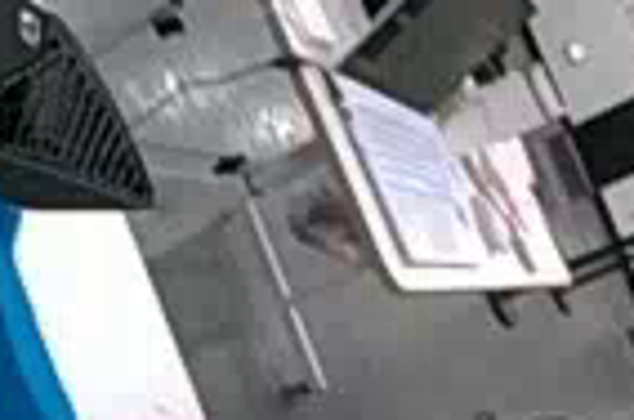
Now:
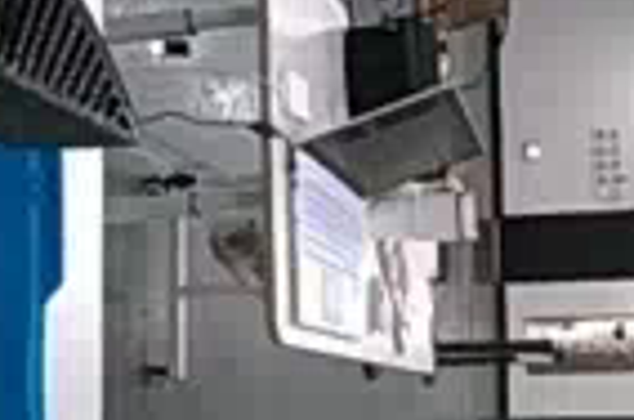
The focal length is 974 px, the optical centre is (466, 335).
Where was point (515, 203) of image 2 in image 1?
[579, 108]
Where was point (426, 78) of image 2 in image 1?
out of view
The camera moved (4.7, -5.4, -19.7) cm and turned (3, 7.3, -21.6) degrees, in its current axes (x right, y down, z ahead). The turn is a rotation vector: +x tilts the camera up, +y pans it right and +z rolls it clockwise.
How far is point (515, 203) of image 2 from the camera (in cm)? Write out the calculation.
Same point in image 1: (579, 108)
Lens distortion: small
With the camera's turn undone = (579, 108) rotated by (-3, -7.3, 21.6) degrees = (521, 196)
Shift in y = 196 - 203 = -7 px, too small to triangulate
Depth by eye ≈ 915.5 cm
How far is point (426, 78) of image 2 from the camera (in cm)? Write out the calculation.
Same point in image 1: out of view, so can't triangulate
Depth by eye ≈ 163.1 cm
